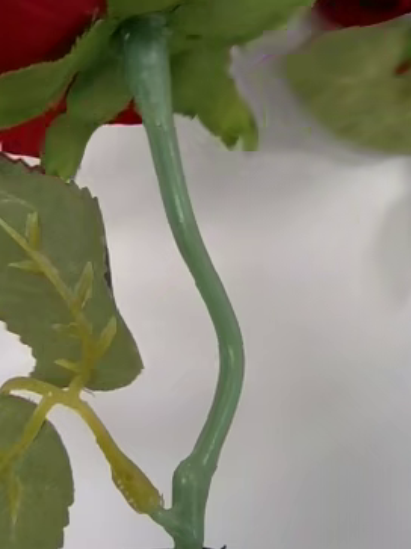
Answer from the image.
Input: If I drew a straight line from point (295, 528) to point (402, 210), how long would it be in cm? Digits only.
Output: 12
Input: Say how far point (145, 350) is from point (207, 342). Measure in cm. Digits only.
Output: 2
Input: For this image, determine the depth of point (145, 350). Measure in cm. Digits only.
Output: 21
Input: How far is point (405, 164) from me, looking through this camera in cm? Digits only.
Output: 22
Input: Estimate depth: point (295, 528). Measure in cm. Digits only.
Output: 22
Input: Quick sanity check: point (301, 26) more than 40 centimetres out from the camera?
Output: No.
Input: camera to point (207, 342) distance pls
Measure in cm. Digits only.
Output: 21
Input: How far would I have to move to get from point (316, 348) to point (301, 26) in a straight line in cm? Digits only.
Output: 12
